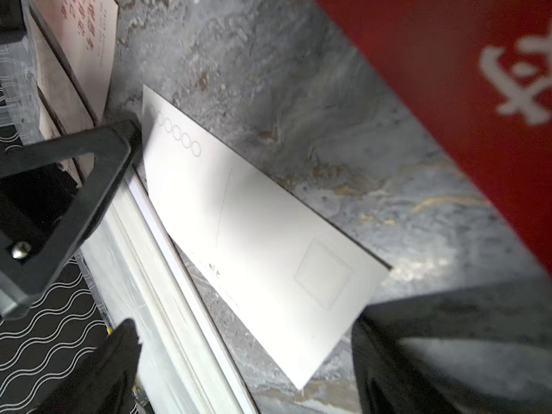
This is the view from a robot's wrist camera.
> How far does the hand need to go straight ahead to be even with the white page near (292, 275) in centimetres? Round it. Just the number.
2
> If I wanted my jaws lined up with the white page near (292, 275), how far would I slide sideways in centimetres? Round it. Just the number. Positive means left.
-2
